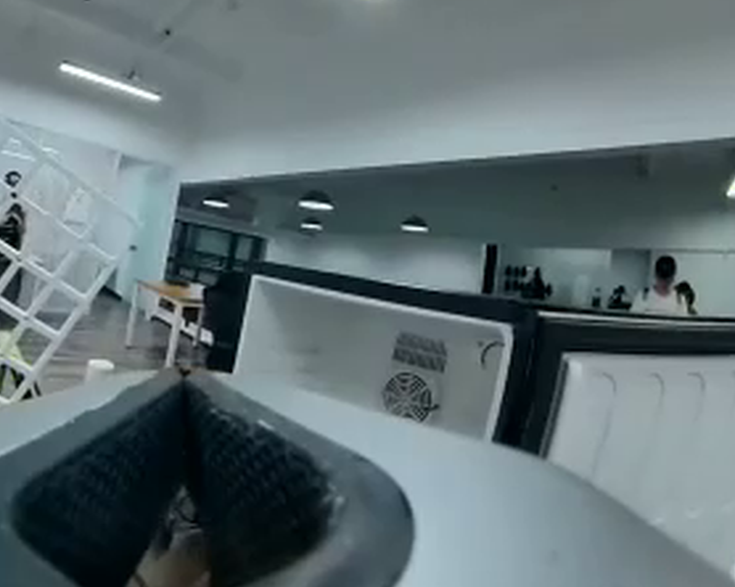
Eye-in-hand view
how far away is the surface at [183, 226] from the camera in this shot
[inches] It's 186 in away.
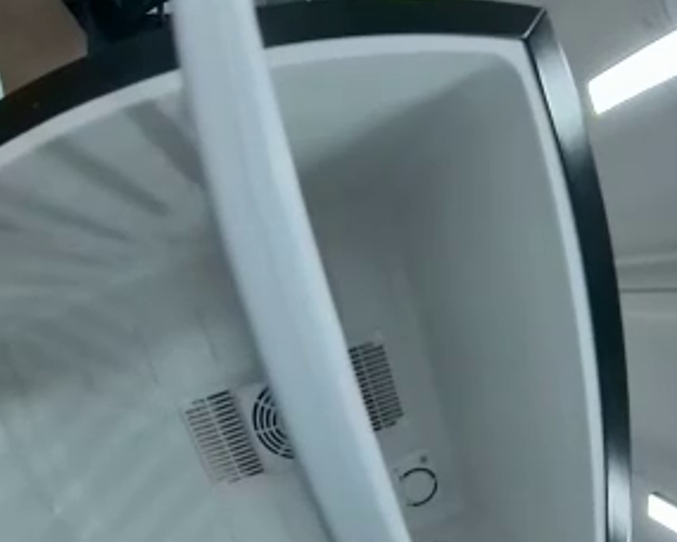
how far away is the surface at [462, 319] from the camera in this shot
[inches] It's 10 in away.
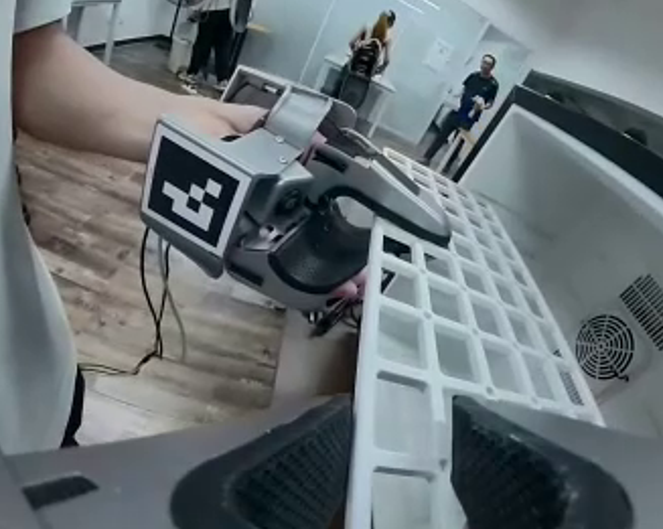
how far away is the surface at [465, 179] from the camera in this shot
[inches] It's 13 in away.
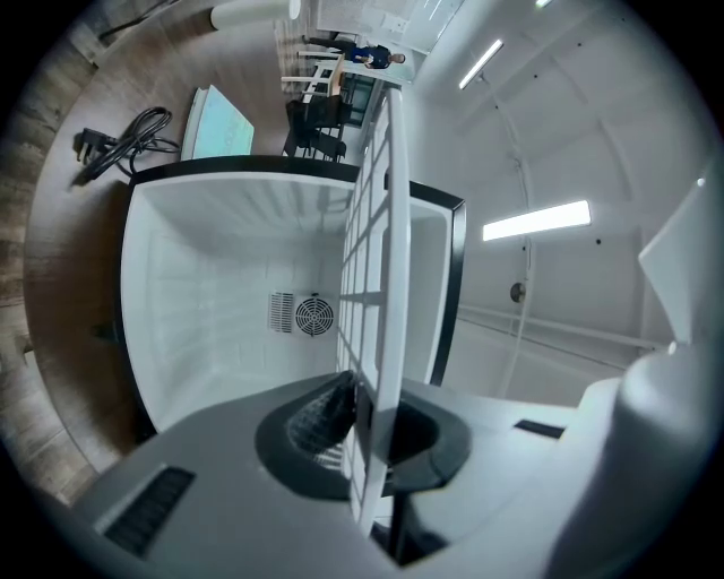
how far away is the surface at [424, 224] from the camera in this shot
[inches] It's 8 in away.
